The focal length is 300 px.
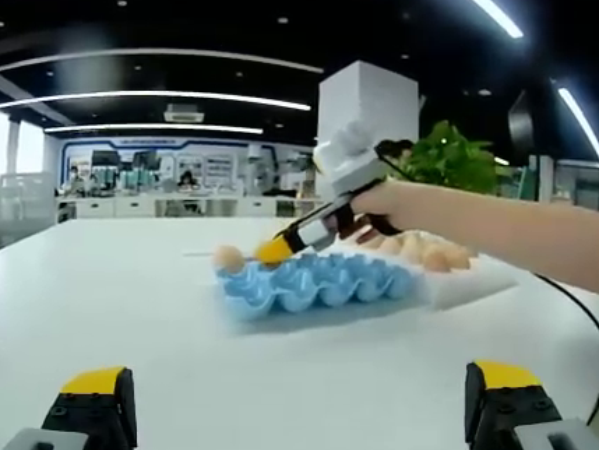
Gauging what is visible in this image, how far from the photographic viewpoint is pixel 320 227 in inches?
12.96

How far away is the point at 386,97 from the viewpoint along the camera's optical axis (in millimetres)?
3506

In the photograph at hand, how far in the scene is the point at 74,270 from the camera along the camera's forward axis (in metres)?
0.361

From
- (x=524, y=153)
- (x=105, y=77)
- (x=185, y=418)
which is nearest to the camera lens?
(x=185, y=418)

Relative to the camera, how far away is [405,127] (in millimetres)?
3647

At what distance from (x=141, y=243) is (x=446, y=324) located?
598 mm

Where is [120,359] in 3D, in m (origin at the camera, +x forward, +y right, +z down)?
(0.182, -0.139, 0.104)

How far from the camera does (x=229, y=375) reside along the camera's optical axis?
190 mm

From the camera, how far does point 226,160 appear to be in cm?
563.3

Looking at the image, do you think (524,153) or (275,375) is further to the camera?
(524,153)

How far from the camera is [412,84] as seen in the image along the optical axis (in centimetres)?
363.8

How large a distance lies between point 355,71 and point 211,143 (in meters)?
3.292

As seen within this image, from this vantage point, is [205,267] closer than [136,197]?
Yes

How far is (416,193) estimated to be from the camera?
30.4 centimetres

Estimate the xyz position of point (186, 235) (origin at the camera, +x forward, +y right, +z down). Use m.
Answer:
(0.716, -0.288, 0.026)

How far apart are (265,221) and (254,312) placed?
86.9 centimetres

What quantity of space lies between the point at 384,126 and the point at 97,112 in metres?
5.492

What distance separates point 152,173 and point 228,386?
5.886 metres

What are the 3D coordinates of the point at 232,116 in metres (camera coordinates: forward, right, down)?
(5.380, -1.291, -2.104)

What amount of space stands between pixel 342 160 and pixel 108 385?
307 mm

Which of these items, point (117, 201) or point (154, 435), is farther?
point (117, 201)

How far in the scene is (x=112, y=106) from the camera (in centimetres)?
467.7

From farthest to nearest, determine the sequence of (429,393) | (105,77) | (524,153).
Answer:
1. (105,77)
2. (524,153)
3. (429,393)
